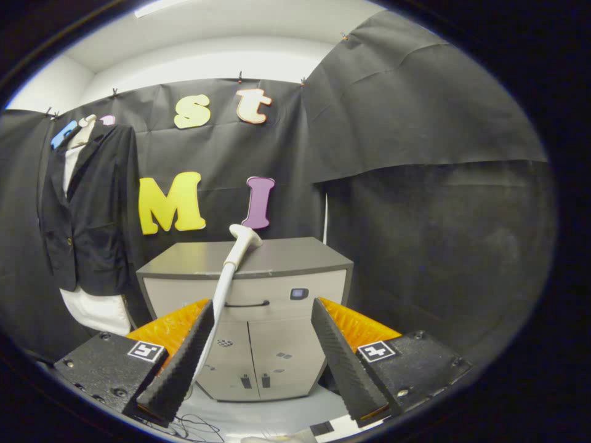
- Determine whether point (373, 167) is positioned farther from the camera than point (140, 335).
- yes
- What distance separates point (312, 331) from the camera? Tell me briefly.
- Relative to the camera, point (312, 331) sits at a depth of 470 mm.
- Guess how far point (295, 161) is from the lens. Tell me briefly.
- In this image, the depth of point (295, 161) is roughly 948 mm.
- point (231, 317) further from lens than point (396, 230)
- no
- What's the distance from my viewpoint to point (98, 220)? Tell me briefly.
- The range from the camera to point (98, 220) is 341 mm.
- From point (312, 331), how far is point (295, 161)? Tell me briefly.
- distance from point (312, 331) to point (295, 161) is roughly 840 mm
